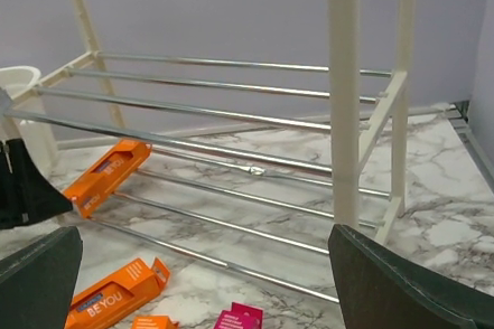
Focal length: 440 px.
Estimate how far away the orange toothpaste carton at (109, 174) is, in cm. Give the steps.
Real size: about 4.4 cm
Opposite edges: (98, 162), (119, 184)
Apparent size = sqrt((119 - 98)^2 + (184 - 162)^2) = 30 px
Depth = focal length * real size / apparent size = 440 * 4.4 / 30 = 64.5 cm
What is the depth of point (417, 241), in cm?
51.3
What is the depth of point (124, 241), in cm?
60.3
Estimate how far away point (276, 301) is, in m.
0.483
